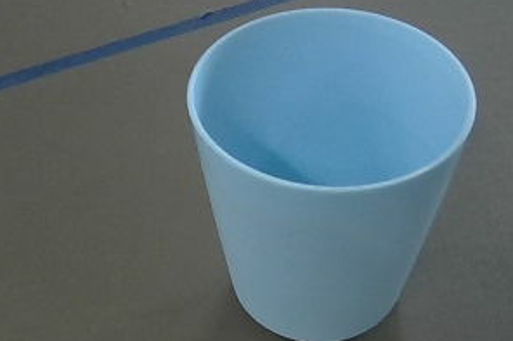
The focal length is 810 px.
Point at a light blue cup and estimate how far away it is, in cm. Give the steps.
Location: (333, 115)
Endpoints: (245, 306), (368, 13)
Size in the image = sqrt((368 - 245)^2 + (306 - 13)^2) = 318 px
True size ≈ 9.8 cm
Depth = focal length * true size / size in the image = 810 * 9.8 / 318 = 25.0 cm
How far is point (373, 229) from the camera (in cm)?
20.7
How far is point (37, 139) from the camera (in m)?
0.336
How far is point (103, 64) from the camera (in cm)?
36.8
